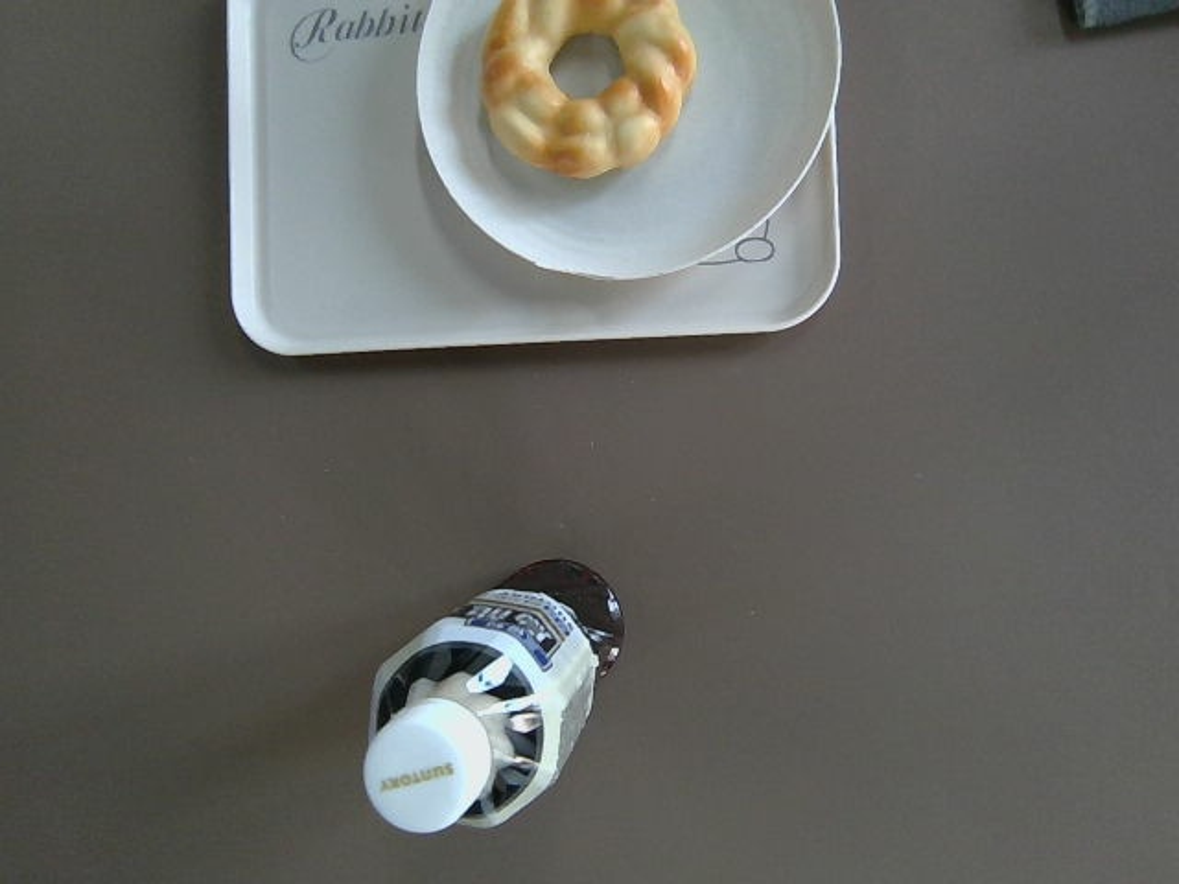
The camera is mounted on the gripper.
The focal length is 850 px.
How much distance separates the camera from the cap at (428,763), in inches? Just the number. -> 9
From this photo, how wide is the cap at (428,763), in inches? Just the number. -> 1
